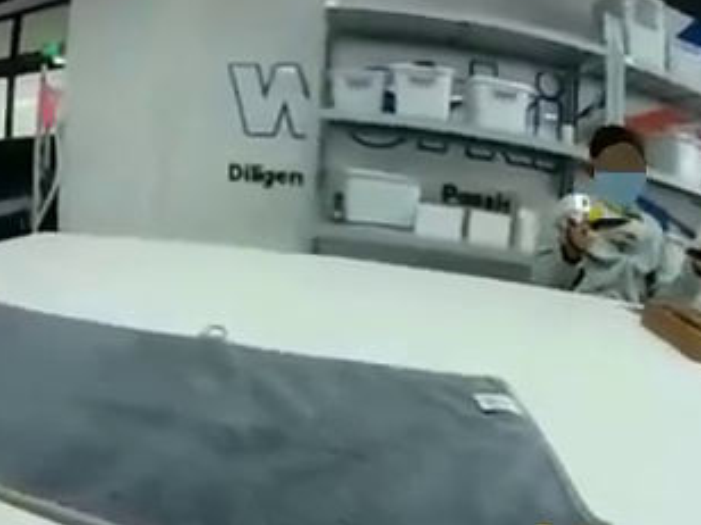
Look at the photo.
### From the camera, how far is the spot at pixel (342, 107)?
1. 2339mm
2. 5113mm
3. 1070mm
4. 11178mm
1. 2339mm

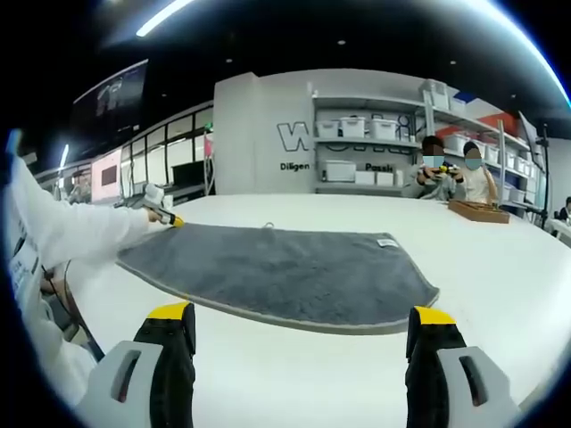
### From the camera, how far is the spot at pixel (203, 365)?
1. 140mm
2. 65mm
1. 140mm

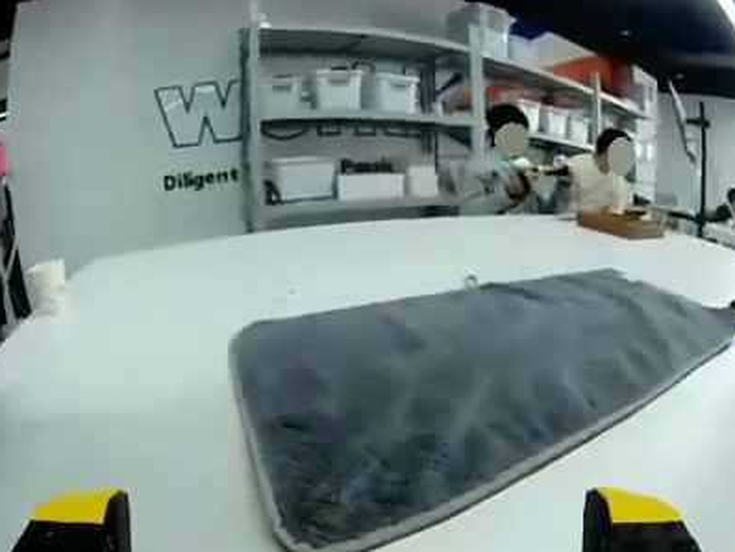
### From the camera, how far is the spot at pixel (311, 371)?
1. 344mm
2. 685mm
1. 344mm

